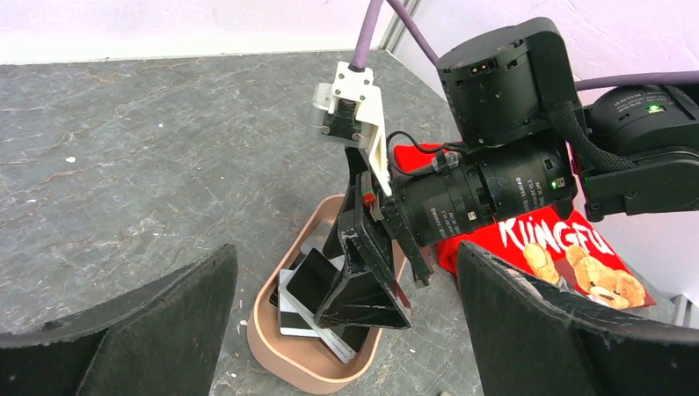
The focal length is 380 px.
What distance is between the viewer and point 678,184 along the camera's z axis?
19.8 cm

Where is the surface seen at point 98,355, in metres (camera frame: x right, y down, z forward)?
(-0.044, 0.028, 0.066)

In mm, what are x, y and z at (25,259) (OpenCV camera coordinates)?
(-244, 46, 283)

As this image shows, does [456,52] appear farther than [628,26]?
No

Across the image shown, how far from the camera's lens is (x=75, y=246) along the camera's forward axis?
0.992 ft

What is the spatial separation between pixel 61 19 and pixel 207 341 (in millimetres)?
476

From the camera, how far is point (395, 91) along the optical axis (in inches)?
28.07

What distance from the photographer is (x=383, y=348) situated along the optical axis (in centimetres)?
34.9

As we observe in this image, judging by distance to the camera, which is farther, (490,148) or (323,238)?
(323,238)

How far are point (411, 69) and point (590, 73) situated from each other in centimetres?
34.9

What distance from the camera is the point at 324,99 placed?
0.224m

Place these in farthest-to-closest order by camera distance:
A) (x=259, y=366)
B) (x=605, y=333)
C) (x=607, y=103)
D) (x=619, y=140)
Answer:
(x=259, y=366) > (x=607, y=103) > (x=619, y=140) > (x=605, y=333)

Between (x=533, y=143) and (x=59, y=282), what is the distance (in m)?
0.349

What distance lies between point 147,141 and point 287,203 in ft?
0.531

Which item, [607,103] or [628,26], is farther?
[628,26]

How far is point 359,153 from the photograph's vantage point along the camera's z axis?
306mm

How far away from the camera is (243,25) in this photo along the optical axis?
577mm

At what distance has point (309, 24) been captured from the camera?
0.663m

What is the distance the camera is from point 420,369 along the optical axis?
348mm

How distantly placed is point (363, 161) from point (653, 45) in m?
0.546

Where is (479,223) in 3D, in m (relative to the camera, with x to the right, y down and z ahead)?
(0.088, 0.017, 0.256)

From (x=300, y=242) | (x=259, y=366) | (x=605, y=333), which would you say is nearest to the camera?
(x=605, y=333)

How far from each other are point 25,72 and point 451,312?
0.520 m
